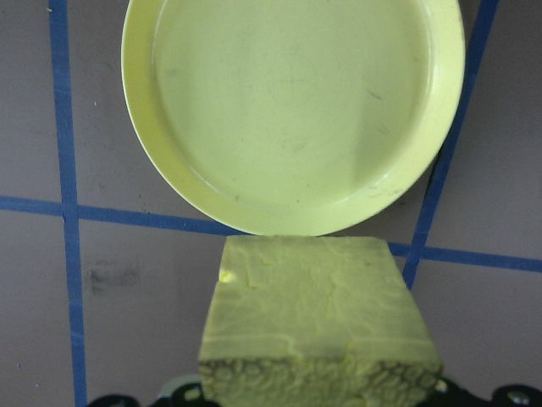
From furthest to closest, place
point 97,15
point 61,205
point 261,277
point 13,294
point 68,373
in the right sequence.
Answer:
point 68,373, point 13,294, point 61,205, point 97,15, point 261,277

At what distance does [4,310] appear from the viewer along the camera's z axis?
289 millimetres

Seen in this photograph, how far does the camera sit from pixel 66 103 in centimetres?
23.4

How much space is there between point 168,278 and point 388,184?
16.5cm

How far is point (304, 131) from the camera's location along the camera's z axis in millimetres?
240

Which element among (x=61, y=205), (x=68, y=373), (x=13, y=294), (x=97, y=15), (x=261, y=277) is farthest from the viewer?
(x=68, y=373)

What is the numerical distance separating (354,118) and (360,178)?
38 mm

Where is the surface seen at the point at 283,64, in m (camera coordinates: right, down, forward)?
(0.005, -0.080, 0.226)

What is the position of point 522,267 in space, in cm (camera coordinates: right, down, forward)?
(17.8, 4.6, 28.1)

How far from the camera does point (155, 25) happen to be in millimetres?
214

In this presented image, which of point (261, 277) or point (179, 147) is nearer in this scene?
point (261, 277)

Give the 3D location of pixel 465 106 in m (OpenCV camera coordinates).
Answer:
(0.116, -0.059, 0.238)

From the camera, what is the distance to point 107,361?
0.308m

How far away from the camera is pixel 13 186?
0.253 m

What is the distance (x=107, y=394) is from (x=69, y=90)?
24.3 cm

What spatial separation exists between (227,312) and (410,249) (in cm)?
20.0

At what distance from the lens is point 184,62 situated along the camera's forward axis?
0.224 metres

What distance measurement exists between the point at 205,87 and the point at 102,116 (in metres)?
0.066

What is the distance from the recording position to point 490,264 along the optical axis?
0.919 ft

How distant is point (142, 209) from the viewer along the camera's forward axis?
0.854ft

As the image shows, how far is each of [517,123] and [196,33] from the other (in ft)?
0.660

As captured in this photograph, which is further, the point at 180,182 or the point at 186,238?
the point at 186,238

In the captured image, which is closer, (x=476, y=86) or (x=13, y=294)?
(x=476, y=86)
